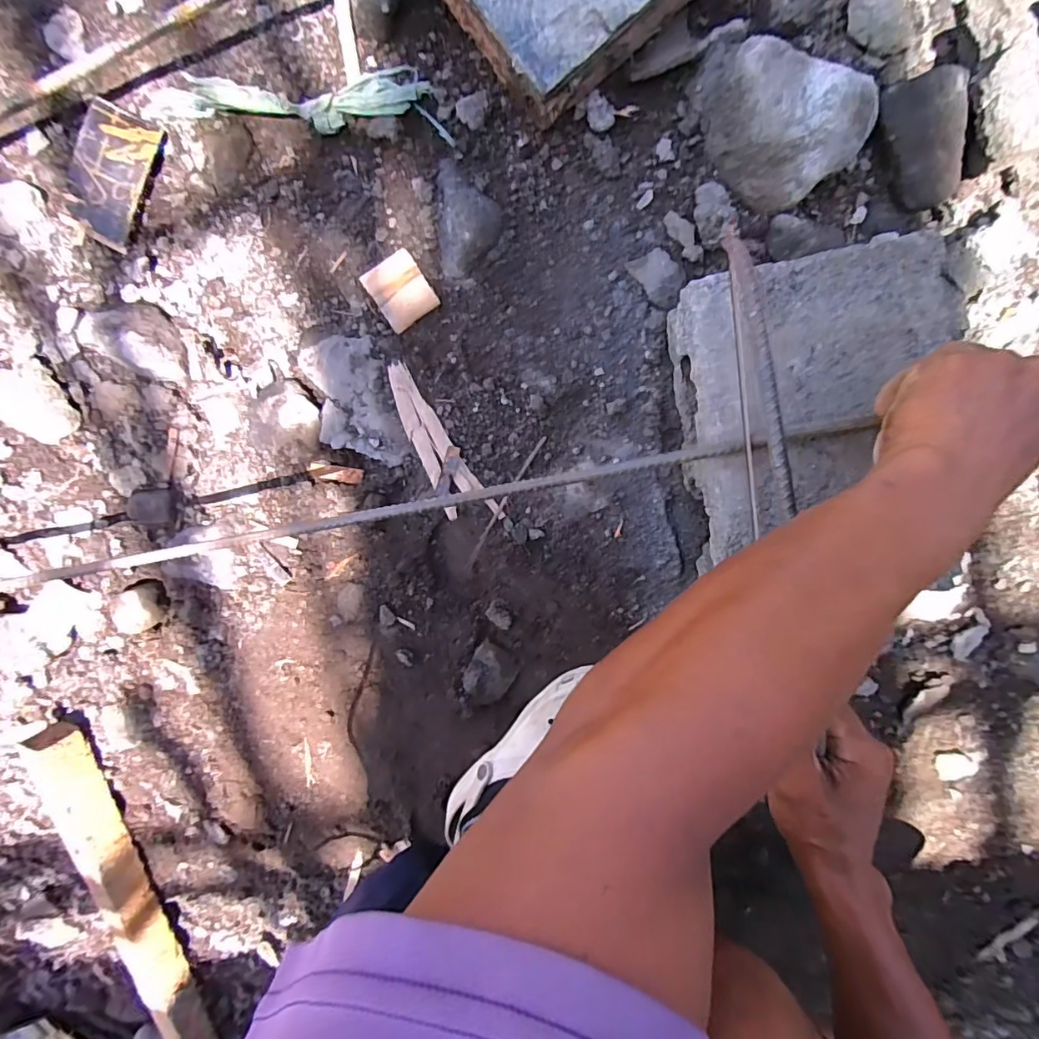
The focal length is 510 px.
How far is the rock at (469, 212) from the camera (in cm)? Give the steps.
Endpoints: (451, 159), (452, 281)
Physical size ≈ 12.0 cm
Apparent size = √((452 - 451)² + (281 - 159)²) = 122 px
Distance from the camera = focal length × physical size / apparent size = 510 × 12.0 / 122 = 50.2 cm
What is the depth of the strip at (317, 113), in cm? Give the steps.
Endpoints: (144, 109), (452, 136)
Physical size ≈ 29.6 cm
Apparent size = √((452 - 144)² + (136 - 109)²) = 309 px
Distance from the camera = focal length × physical size / apparent size = 510 × 29.6 / 309 = 48.9 cm
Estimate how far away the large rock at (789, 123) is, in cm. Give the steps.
Endpoints: (701, 114), (878, 114)
Physical size ≈ 15.6 cm
Apparent size = 878 - 701 = 177 px
Distance from the camera = focal length × physical size / apparent size = 510 × 15.6 / 177 = 44.9 cm
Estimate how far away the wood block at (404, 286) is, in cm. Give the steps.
Endpoints: (380, 262), (420, 319)
Physical size ≈ 7.1 cm
Apparent size = √((420 - 380)² + (319 - 262)²) = 70 px
Distance from the camera = focal length × physical size / apparent size = 510 × 7.1 / 70 = 51.7 cm
